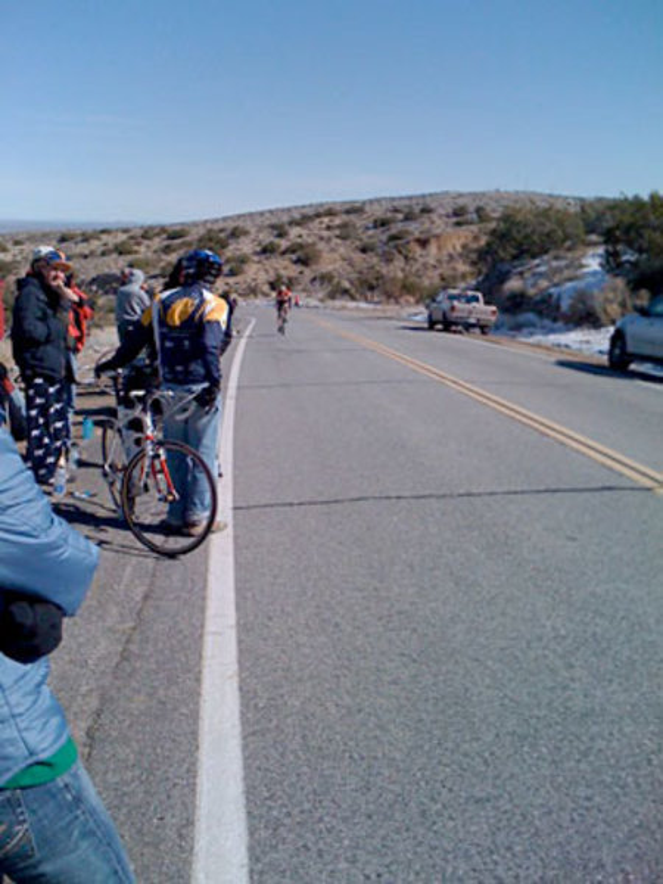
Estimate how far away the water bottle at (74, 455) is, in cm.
878.5
